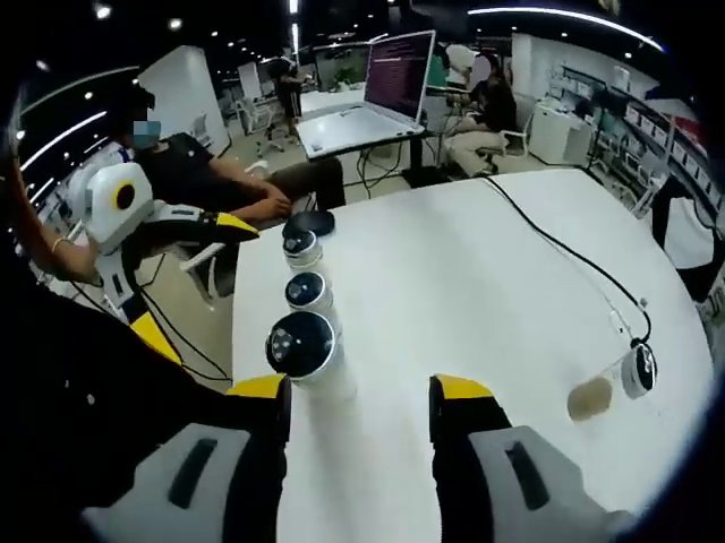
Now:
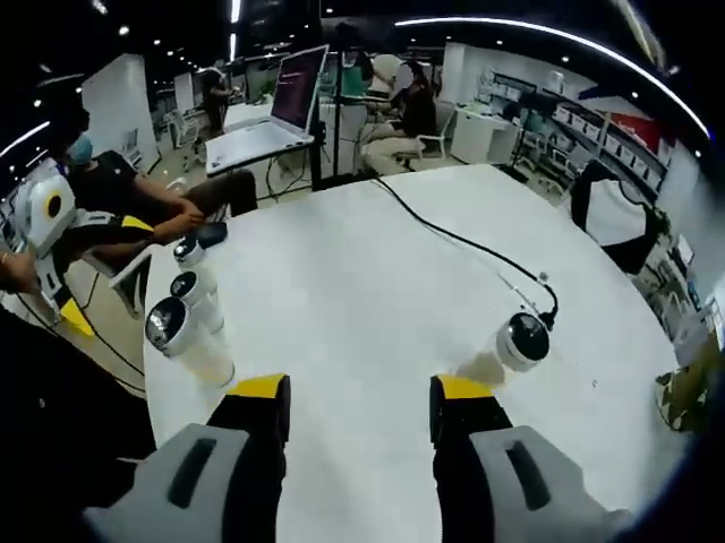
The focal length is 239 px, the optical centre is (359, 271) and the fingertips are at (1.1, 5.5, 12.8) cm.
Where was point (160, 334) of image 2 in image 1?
[283, 351]
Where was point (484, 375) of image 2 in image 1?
[590, 398]
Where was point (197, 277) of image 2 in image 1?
[323, 281]
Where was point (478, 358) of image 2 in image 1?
[591, 382]
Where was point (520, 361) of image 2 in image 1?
[637, 389]
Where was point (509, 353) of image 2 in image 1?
[632, 381]
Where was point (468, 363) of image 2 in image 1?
[581, 387]
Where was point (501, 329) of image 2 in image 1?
[625, 358]
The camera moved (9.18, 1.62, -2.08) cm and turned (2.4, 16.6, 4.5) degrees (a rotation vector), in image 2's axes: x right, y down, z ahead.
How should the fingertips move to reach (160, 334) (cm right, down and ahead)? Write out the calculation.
Match in image 1: (283, 351)
Lens distortion: too large to triangulate
Depth ~ 15.1 cm
Right of the camera ~ -17.6 cm
Down from the camera ~ 5.6 cm
Offset = (right, down, depth) - fingertips = (-17.6, 5.6, 15.1) - (1.1, 5.5, 12.8) = (-18.7, 0.1, 2.3) cm
Would the fingertips close on that exact spot? no
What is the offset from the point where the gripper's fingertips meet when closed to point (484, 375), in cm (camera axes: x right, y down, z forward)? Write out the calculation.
Match in image 1: (590, 398)
Lens distortion: too large to triangulate
Depth ~ 21.8 cm
Right of the camera ~ 13.7 cm
Down from the camera ~ 11.4 cm
Offset = (right, down, depth) - fingertips = (13.7, 11.4, 21.8) - (1.1, 5.5, 12.8) = (12.6, 5.9, 9.0) cm
Would the fingertips close on that exact spot? no
